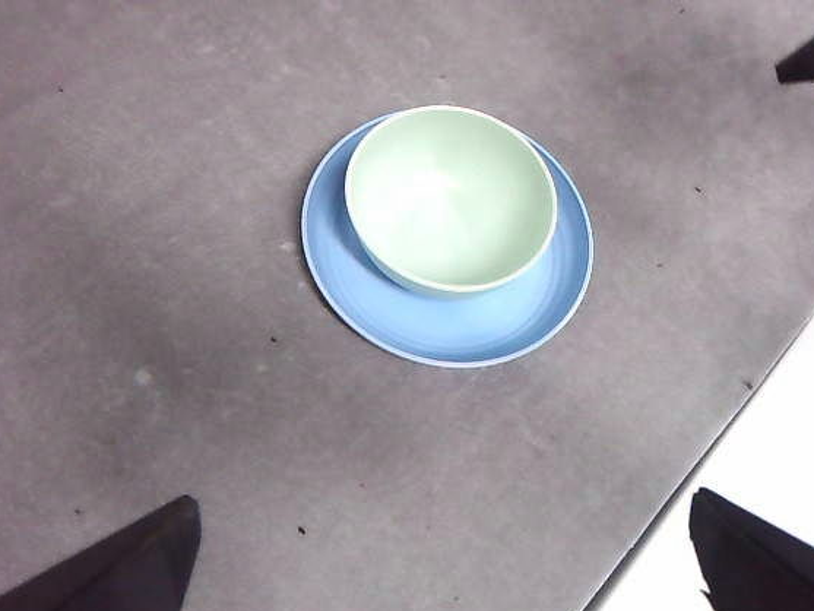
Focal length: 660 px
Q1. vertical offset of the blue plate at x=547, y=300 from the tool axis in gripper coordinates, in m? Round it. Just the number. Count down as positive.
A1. 0.06

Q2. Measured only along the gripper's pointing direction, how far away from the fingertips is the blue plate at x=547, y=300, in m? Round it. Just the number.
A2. 0.34

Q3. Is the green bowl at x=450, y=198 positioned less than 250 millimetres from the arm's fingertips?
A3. no

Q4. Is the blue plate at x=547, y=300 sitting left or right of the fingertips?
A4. right

